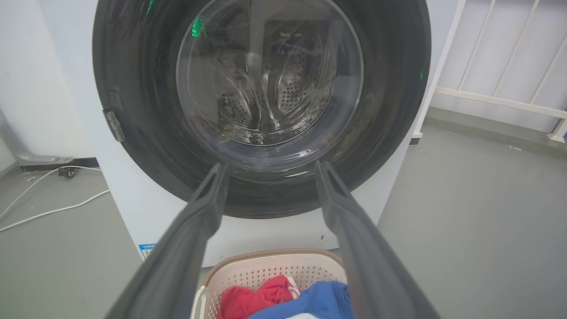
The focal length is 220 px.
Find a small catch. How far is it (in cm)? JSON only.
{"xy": [113, 124], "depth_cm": 30.1}
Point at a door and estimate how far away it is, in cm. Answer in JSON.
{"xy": [133, 66], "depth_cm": 28.8}
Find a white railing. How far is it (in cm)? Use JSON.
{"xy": [500, 100], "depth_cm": 140.1}
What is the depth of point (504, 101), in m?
1.388
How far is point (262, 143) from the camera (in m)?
0.448
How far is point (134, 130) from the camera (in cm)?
31.9
